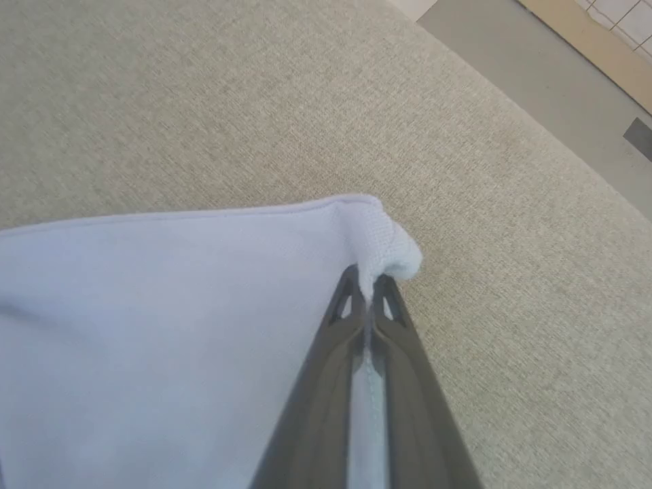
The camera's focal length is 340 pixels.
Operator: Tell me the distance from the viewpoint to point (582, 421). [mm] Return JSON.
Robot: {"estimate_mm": 144}
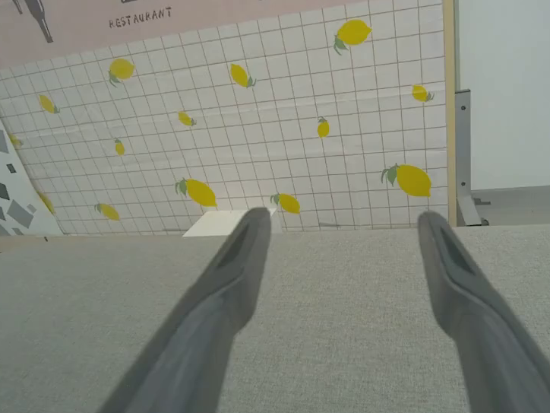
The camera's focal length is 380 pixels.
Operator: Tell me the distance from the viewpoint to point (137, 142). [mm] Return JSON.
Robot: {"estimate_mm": 1092}
